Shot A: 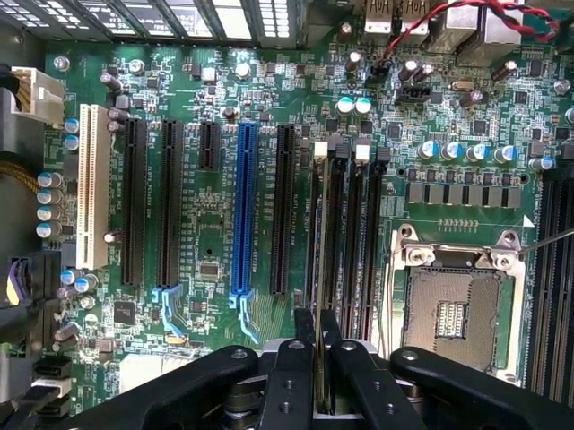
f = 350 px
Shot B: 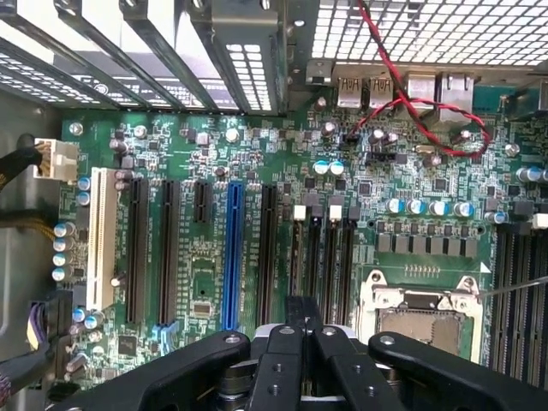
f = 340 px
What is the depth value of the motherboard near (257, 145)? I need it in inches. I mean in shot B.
8
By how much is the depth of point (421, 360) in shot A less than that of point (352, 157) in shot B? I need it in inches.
4
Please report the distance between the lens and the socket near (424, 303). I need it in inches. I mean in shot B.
8
